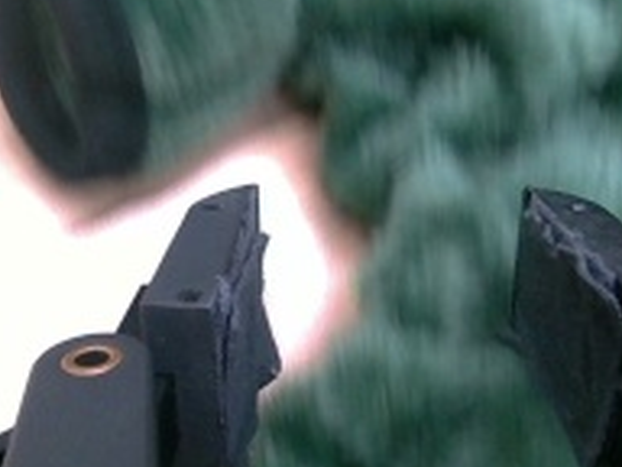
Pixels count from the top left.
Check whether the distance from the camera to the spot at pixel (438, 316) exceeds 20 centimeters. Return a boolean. False
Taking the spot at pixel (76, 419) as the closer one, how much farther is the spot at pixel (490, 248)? Depth difference is 4.7 centimeters.
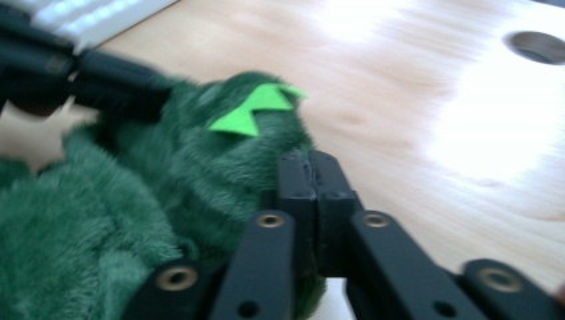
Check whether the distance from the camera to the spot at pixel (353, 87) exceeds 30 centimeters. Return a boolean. False
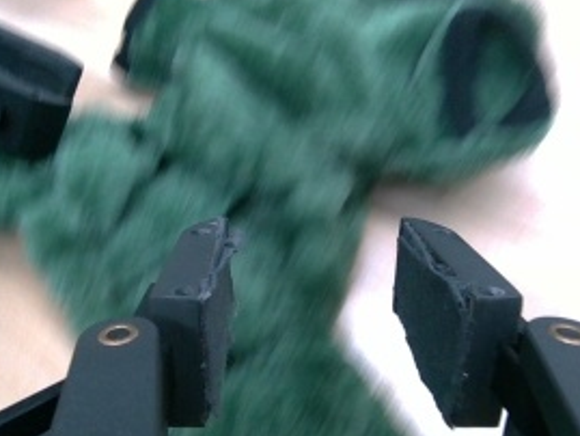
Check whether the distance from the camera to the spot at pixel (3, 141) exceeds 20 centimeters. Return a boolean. False
